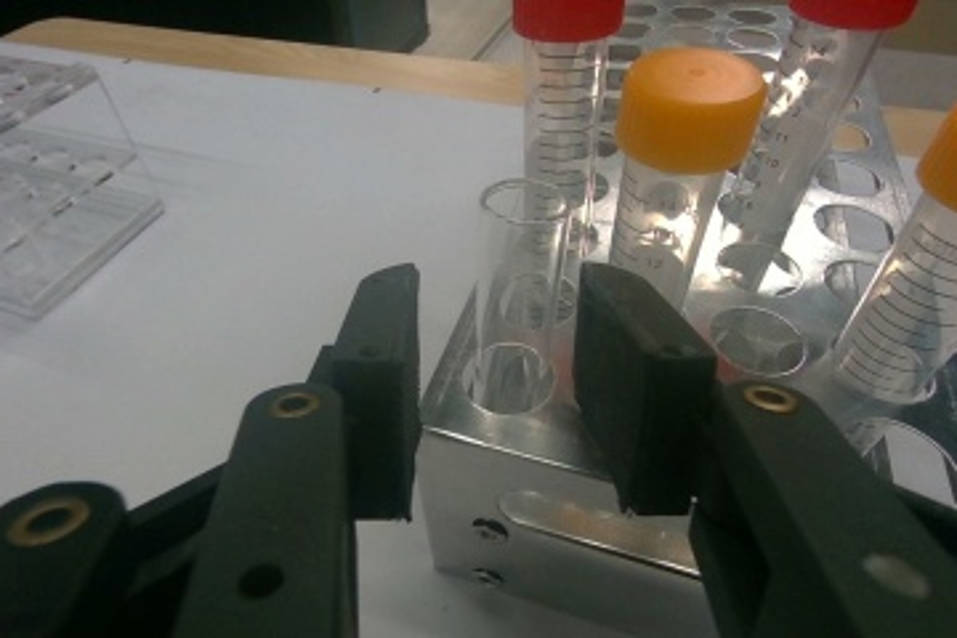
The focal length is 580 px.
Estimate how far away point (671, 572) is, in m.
0.12
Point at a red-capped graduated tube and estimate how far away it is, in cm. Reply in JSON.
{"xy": [564, 27], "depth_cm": 10.4}
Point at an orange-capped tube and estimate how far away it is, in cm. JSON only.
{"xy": [695, 89], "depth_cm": 8.3}
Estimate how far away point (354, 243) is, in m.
0.27
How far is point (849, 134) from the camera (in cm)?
17.4
